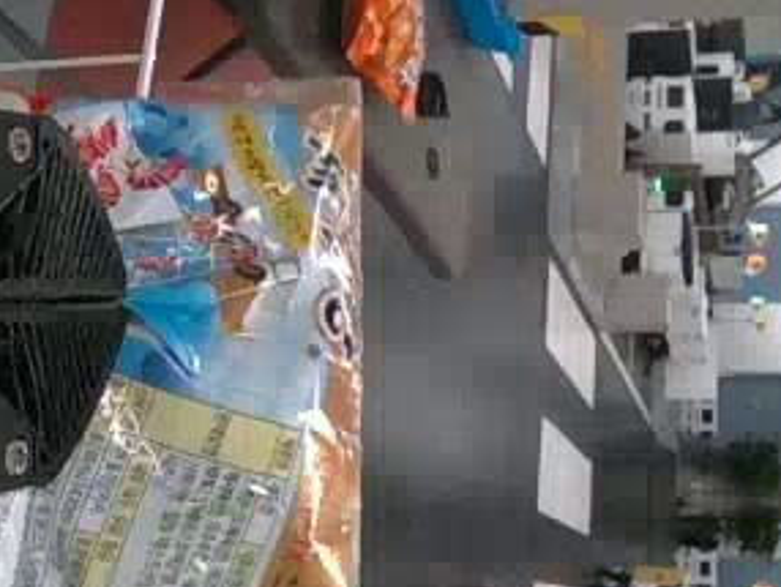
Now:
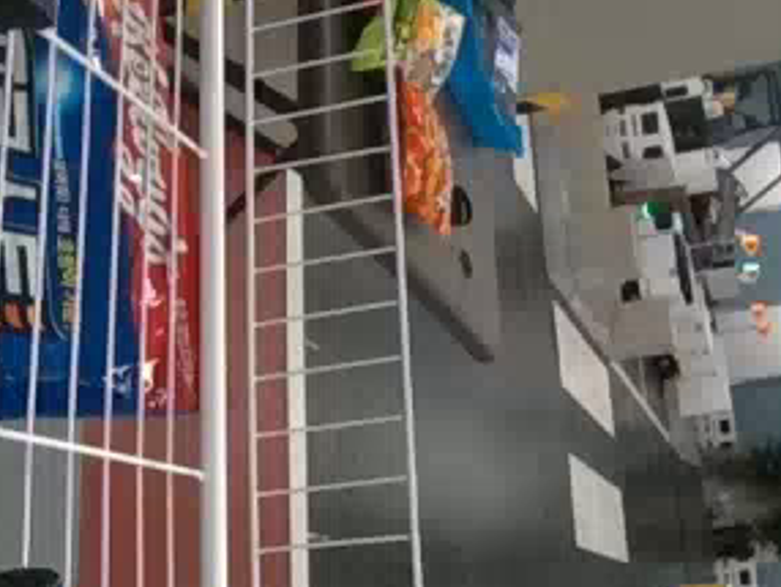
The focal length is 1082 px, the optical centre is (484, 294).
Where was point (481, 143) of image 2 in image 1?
[474, 40]
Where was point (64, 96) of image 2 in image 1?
out of view
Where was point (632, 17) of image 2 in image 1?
out of view
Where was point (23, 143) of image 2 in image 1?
out of view
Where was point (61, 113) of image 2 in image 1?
out of view
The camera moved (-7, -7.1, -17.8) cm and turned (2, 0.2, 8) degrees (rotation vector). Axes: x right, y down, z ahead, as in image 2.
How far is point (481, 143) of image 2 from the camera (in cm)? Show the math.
Same point in image 1: (474, 40)
Lens distortion: small
Corrected for the turn = (474, 40) rotated by (-2, -0.2, -8) degrees = (438, 83)
Shift in y = 83 - 143 = -60 px
Pixels from centre = 83 - 294 = -211 px
Depth = (focal length · move down - pixels from centre · move ahead) / shift = (1082 · (-7.1) - (-211) · (-17.8)) / (-60) = (-7682.2 - 3755.8) / (-60) = -11438 / (-60) = 190.6 cm
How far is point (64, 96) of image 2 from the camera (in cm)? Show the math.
Same point in image 1: out of view, so can't triangulate
Estimated depth ≈ 47.4 cm
